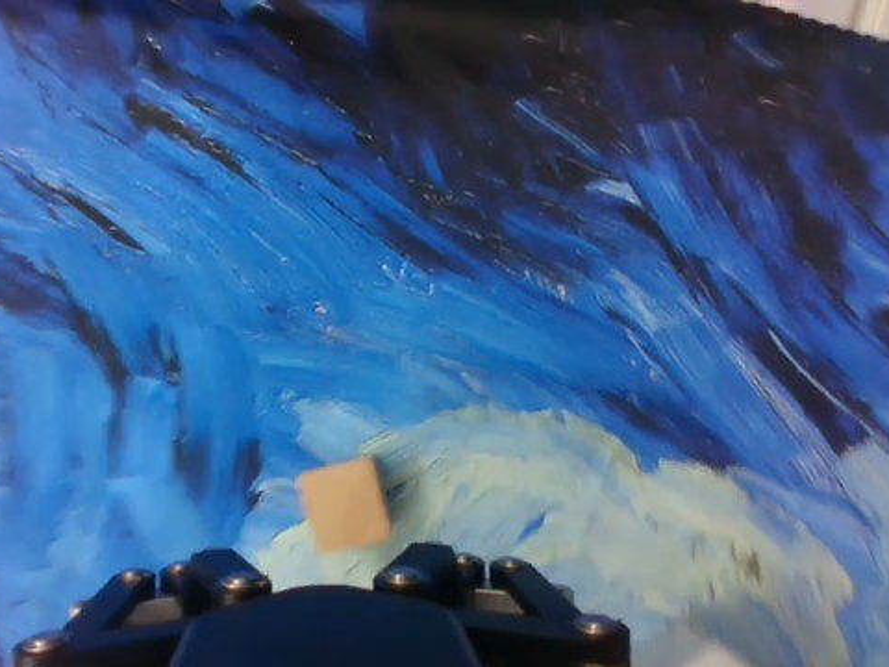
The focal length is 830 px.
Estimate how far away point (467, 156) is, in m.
0.34
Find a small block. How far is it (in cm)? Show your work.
Pixel: (341, 493)
Endpoints: (334, 466), (354, 547)
Apparent size = sqrt((354 - 334)^2 + (547 - 466)^2) = 83 px
Real size: about 3.2 cm
Depth = focal length * real size / apparent size = 830 * 3.2 / 83 = 32.0 cm
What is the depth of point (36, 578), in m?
0.34
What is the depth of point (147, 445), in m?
0.34
